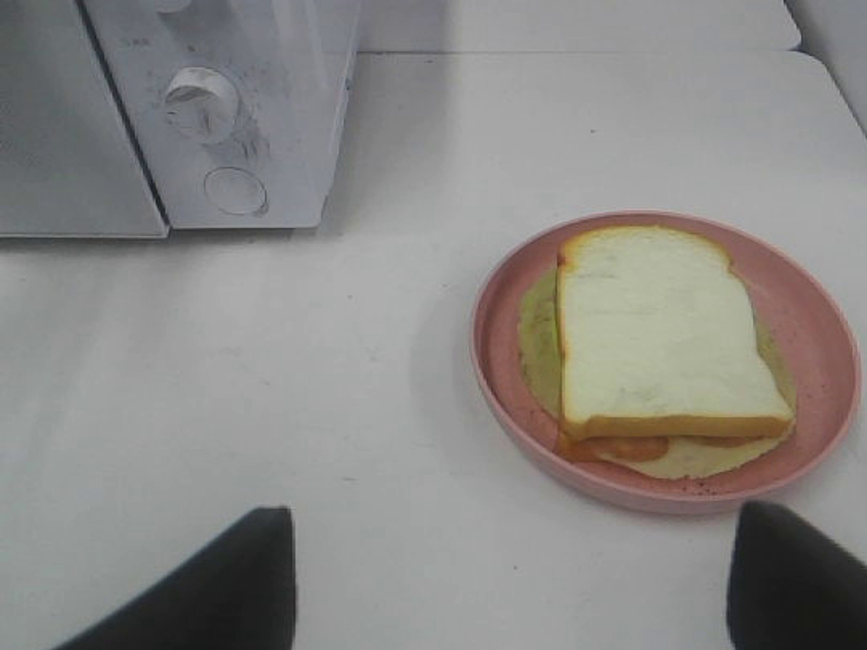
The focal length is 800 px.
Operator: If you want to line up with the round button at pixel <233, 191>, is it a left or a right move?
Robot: My answer: left.
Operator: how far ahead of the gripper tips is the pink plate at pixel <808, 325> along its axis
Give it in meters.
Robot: The pink plate at pixel <808, 325>: 0.332 m.
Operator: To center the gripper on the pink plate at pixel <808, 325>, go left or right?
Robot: Looks like right.
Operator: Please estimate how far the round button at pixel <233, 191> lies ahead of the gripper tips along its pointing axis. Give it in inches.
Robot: That'd be 15.4 in.
